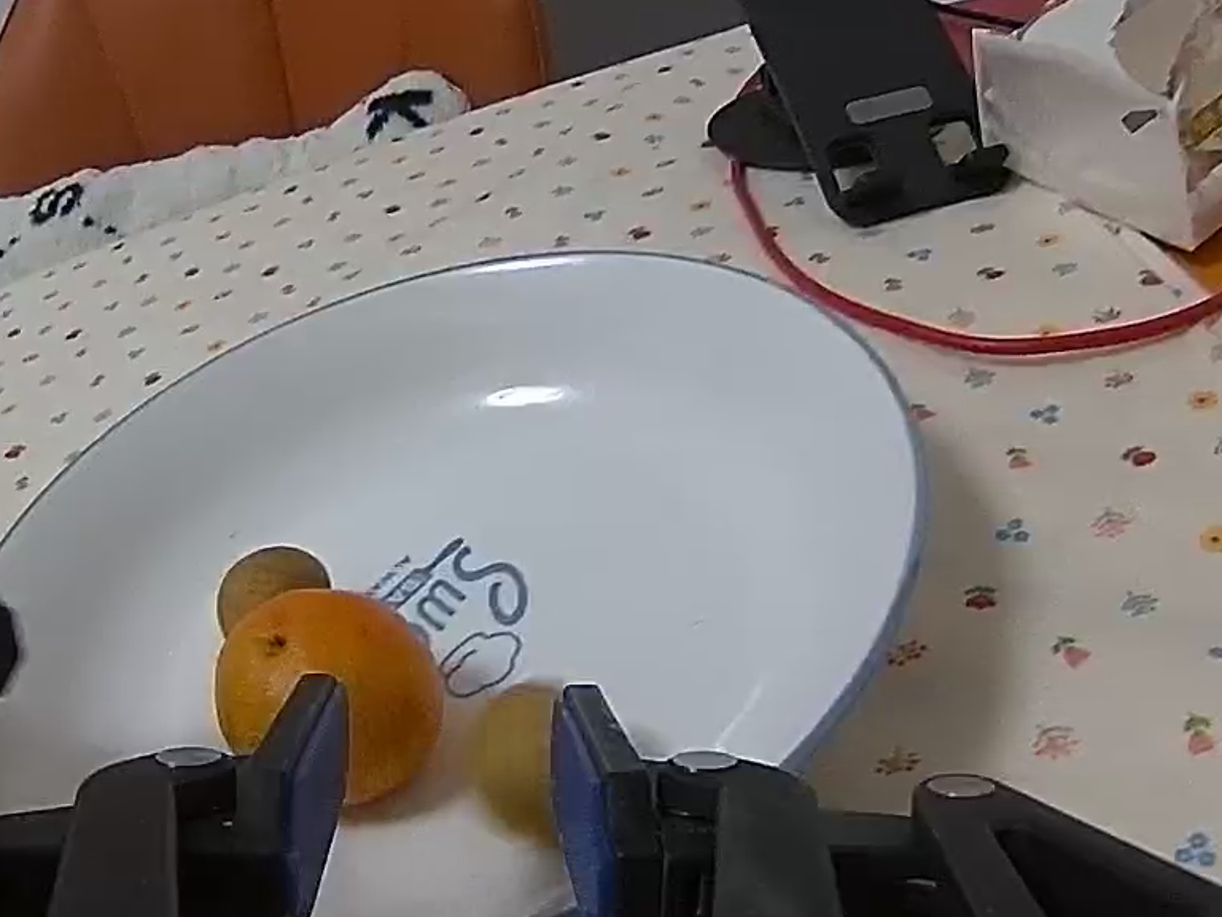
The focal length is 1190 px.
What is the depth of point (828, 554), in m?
0.21
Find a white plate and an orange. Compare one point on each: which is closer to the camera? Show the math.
White plate: pixel (645, 473), depth ≈ 27.2 cm
Orange: pixel (299, 632), depth ≈ 21.3 cm
Compare the depths: 21.3 < 27.2
Answer: orange
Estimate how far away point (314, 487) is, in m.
0.31
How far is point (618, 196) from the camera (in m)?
0.43
